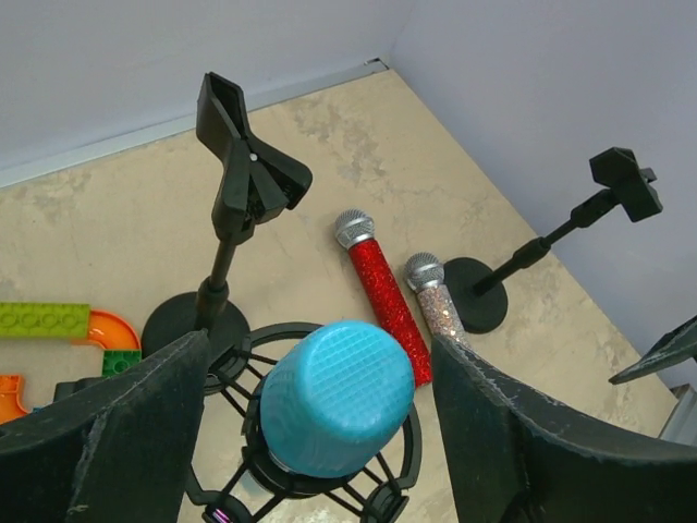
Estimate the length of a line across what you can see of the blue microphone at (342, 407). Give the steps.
Real size ≈ 3.5 cm
Endpoints: (287, 354), (382, 446)
Apparent size = √((382 − 287)² + (446 − 354)²) = 132 px
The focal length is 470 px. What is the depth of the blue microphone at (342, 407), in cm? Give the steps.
Distance = focal length × real size / apparent size = 470 × 3.5 / 132 = 12.5 cm
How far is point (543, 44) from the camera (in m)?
0.652
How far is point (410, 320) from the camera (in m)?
0.551
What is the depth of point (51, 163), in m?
0.519
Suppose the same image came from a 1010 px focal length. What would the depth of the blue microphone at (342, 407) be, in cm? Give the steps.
Distance = focal length × real size / apparent size = 1010 × 3.5 / 132 = 26.8 cm
